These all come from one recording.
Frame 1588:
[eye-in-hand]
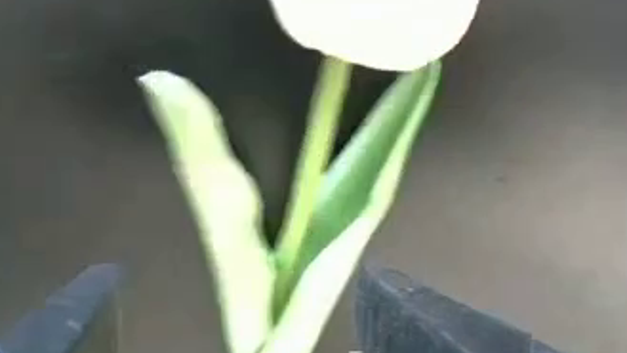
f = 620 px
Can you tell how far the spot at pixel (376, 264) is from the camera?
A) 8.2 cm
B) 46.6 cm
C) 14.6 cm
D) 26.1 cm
C
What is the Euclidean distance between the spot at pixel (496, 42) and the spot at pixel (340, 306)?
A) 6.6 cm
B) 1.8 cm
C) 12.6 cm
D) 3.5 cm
A
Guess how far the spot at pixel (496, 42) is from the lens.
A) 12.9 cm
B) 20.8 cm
A
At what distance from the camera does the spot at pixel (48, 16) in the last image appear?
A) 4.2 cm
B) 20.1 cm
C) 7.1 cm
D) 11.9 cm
D
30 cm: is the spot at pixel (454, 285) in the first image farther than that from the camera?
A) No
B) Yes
A
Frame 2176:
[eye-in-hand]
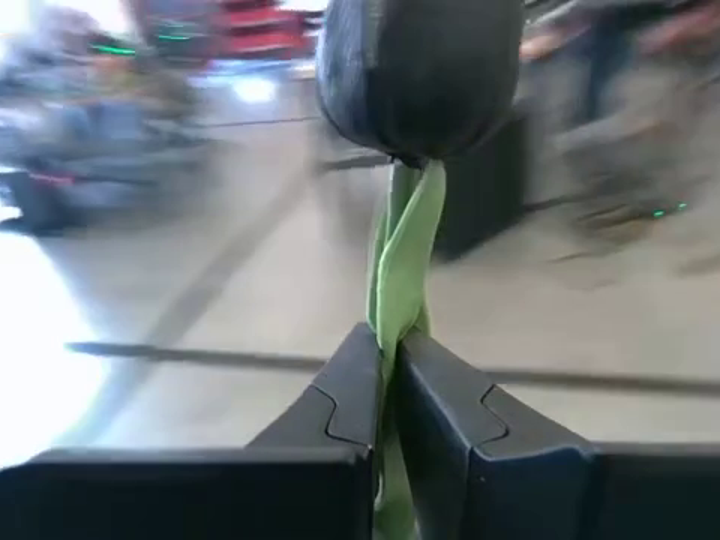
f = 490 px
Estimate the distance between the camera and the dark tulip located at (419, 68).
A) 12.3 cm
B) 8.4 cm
B
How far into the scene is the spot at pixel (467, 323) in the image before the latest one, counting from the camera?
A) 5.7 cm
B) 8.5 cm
B
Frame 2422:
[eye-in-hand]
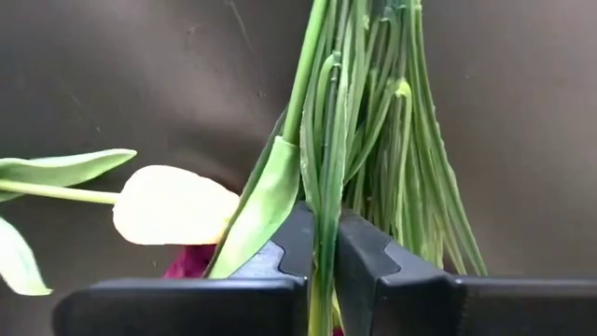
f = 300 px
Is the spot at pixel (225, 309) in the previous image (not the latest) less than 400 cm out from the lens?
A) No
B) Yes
B
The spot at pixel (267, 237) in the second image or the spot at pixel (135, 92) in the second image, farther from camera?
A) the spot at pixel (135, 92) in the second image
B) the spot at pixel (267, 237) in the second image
A
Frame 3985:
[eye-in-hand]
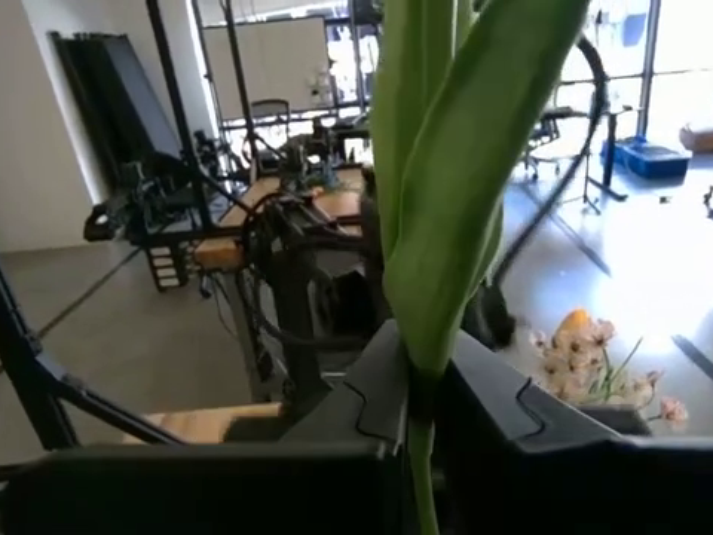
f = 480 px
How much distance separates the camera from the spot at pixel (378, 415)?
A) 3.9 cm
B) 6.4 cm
B
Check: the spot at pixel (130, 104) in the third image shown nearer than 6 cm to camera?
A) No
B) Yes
A
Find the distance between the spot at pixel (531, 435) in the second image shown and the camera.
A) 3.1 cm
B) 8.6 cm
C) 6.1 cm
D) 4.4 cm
C
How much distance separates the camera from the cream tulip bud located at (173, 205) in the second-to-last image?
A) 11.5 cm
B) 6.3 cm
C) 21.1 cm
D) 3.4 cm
A
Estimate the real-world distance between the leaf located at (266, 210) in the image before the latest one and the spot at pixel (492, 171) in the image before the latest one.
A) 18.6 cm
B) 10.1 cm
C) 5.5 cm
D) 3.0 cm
B
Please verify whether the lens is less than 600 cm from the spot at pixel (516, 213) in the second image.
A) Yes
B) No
A
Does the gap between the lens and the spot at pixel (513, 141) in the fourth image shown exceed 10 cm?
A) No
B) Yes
A
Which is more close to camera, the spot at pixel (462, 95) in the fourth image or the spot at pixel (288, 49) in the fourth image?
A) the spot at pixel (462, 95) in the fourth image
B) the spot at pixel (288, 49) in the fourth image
A
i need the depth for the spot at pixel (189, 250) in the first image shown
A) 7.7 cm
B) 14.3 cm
B
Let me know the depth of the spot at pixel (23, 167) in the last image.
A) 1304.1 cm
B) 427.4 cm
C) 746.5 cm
B
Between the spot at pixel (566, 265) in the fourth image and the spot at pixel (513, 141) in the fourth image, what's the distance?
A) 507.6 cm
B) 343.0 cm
B
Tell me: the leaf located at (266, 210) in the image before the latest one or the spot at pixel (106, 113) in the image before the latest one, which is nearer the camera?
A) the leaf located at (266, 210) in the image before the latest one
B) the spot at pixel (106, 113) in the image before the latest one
A
